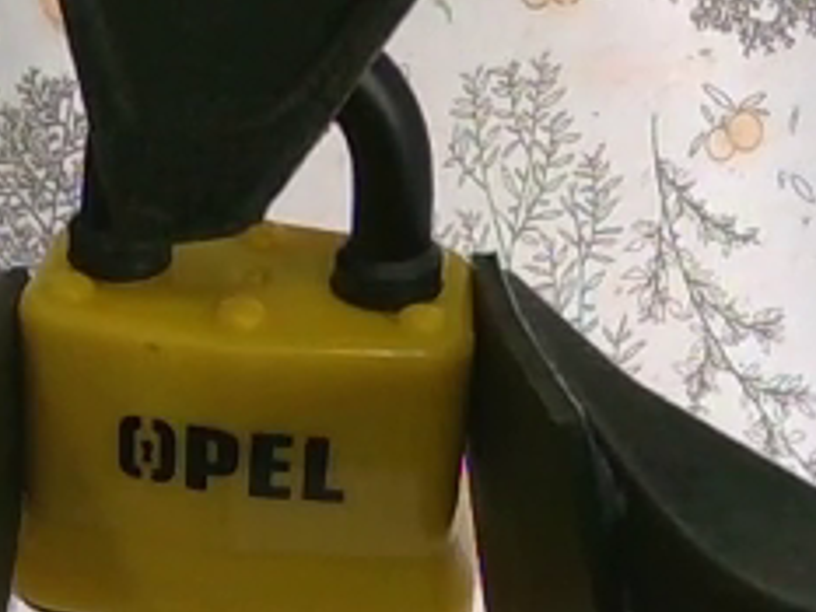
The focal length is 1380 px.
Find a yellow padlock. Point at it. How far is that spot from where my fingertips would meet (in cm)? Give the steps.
Where the fingertips would meet: at (251, 300), depth: about 14.9 cm
Yellow padlock: at (243, 438), depth: about 12.8 cm
Forward = object depth - fingertip depth = 12.8 - 14.9 = -2.1 cm
Right of the fingertips: about -0.1 cm
Down from the fingertips: about 1.0 cm
Total distance = sqrt(forward^2 + right^2 + down^2) = sqrt((-2.1)^2 + (-0.1)^2 + 1.0^2) = 2.3 cm
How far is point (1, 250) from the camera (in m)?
0.331
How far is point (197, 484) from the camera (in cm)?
13.0
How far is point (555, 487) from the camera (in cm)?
9.7
